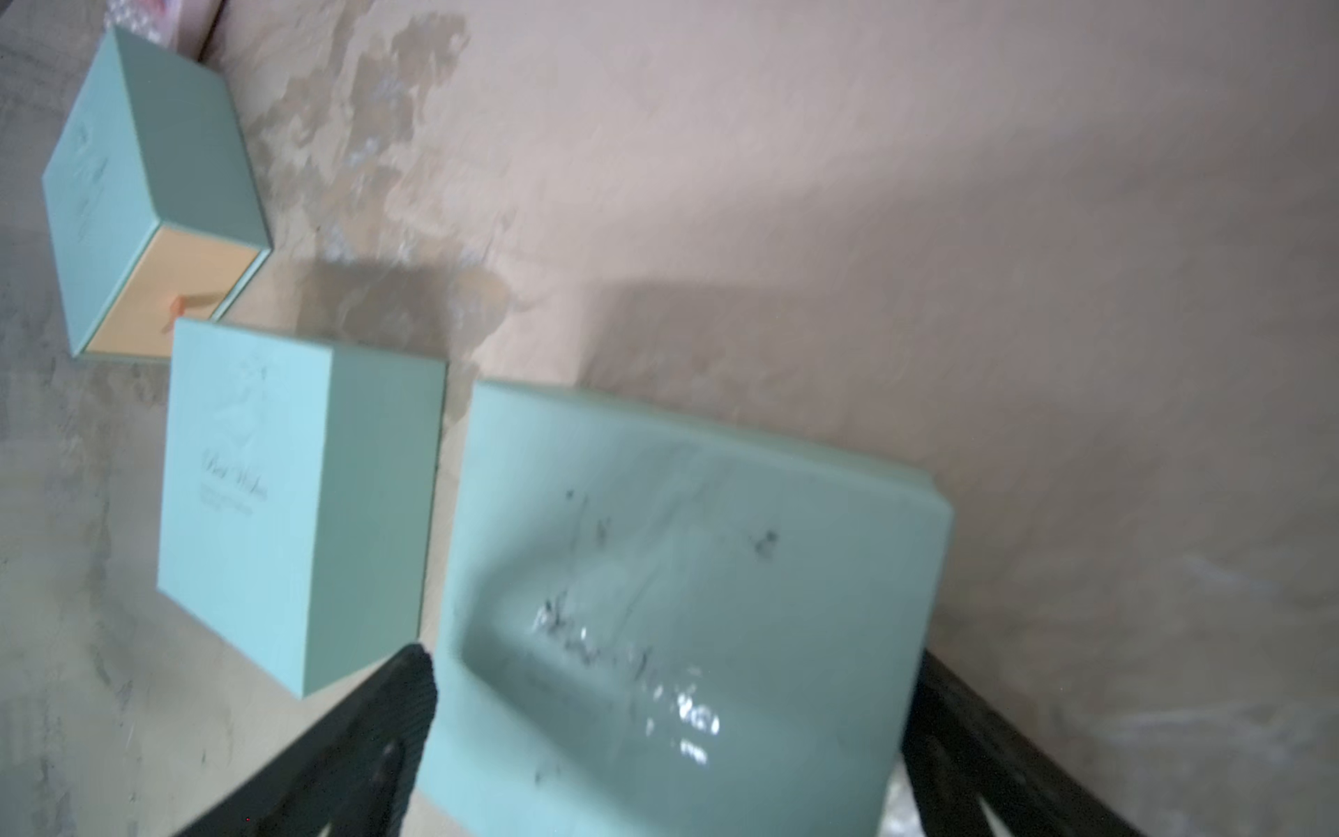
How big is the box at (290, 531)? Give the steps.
Actual span ≈ 9.2 cm
Opposite edges: (275, 677), (311, 342)
Apparent span = √((311 - 275)² + (677 - 342)²) = 337 px
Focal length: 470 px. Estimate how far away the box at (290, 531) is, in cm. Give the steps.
Depth = focal length · actual span / apparent span = 470 · 9.2 / 337 = 12.8 cm
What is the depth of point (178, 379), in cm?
16.3
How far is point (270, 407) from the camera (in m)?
0.14
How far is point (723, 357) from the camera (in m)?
0.12
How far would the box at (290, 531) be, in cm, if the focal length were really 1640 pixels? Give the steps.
Depth = focal length · actual span / apparent span = 1640 · 9.2 / 337 = 44.8 cm
